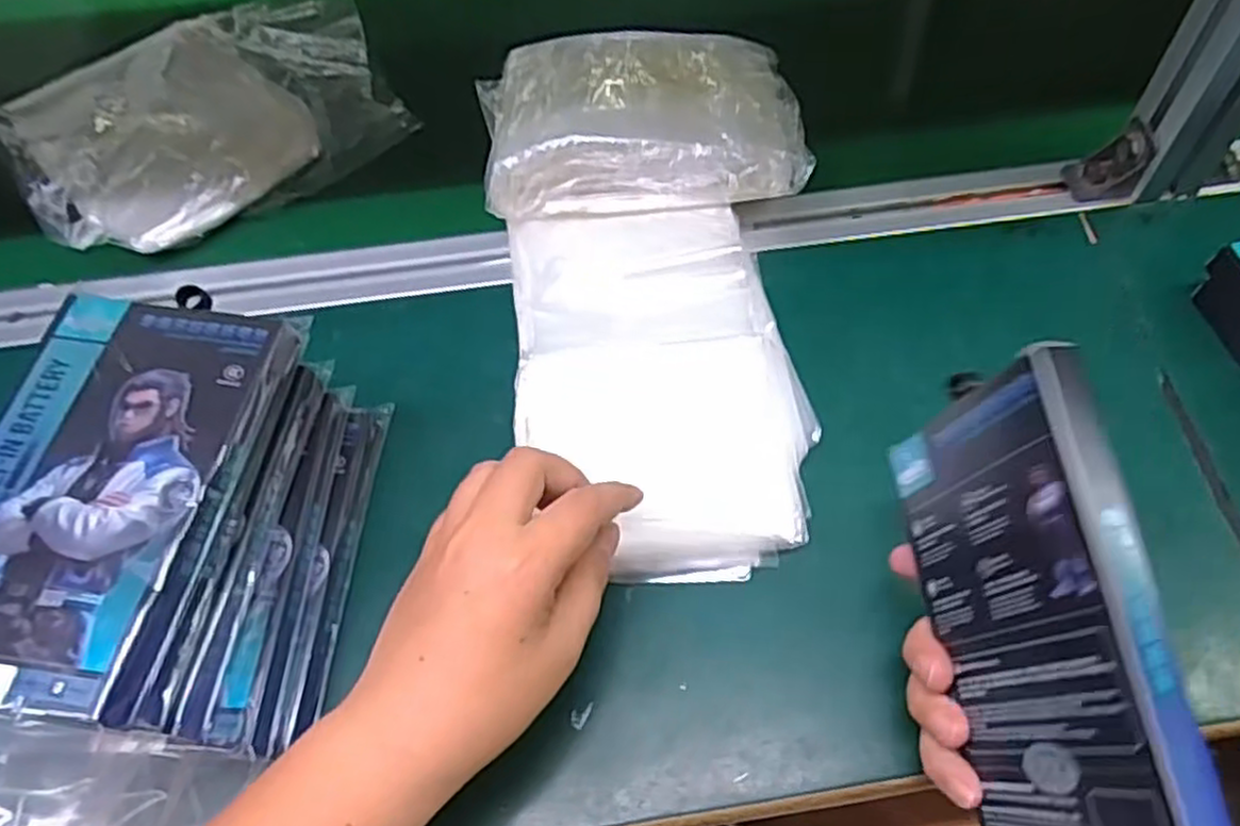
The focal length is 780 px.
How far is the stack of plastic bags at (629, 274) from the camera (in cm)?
41.0
